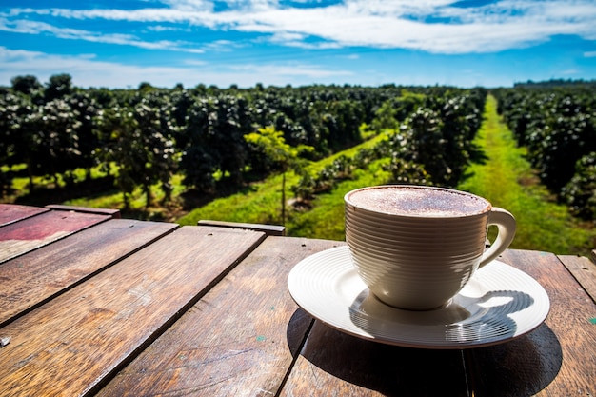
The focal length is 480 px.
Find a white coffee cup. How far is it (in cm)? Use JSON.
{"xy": [420, 240], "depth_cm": 27.6}
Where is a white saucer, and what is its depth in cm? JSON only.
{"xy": [438, 327], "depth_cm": 27.9}
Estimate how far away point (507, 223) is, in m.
0.314
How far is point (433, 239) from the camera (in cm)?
27.6
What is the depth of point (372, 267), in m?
0.297
